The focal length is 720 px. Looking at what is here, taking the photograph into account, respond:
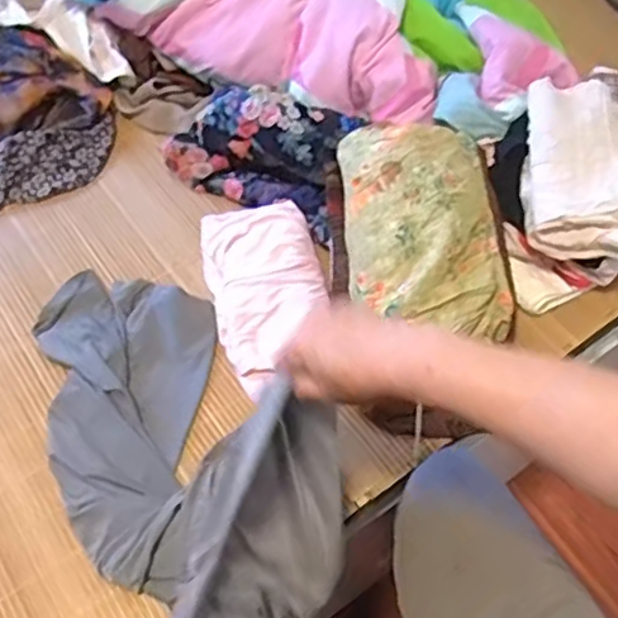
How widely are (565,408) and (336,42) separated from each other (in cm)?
61.3

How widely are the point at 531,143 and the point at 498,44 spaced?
0.449ft

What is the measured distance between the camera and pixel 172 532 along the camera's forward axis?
26.66 inches

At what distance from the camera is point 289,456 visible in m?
0.599

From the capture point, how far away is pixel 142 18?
95.5 centimetres

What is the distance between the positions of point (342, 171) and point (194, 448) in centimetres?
35.5

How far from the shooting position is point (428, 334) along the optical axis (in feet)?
1.625

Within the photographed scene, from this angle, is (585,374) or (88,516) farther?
(88,516)

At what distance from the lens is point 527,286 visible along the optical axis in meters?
0.856

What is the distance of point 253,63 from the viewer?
3.052 ft

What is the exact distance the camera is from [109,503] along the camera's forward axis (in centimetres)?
69.5

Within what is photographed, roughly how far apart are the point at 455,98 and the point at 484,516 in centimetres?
50.3

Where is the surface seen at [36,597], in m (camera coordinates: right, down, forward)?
(-0.247, 0.260, 0.665)

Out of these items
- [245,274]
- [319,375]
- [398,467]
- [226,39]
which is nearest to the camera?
[319,375]

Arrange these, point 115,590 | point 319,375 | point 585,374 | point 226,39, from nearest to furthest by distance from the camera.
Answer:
point 585,374 → point 319,375 → point 115,590 → point 226,39

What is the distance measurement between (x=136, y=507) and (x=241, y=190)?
1.382 feet

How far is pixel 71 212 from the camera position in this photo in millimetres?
925

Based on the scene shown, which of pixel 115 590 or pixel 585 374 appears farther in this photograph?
pixel 115 590

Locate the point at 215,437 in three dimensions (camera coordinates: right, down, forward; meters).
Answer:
(-0.096, 0.133, 0.755)

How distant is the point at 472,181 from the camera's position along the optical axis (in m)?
0.808

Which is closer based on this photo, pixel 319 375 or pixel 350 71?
pixel 319 375

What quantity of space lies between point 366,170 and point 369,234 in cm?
8.4

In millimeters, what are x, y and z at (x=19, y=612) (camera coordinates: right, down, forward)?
(-258, 270, 657)
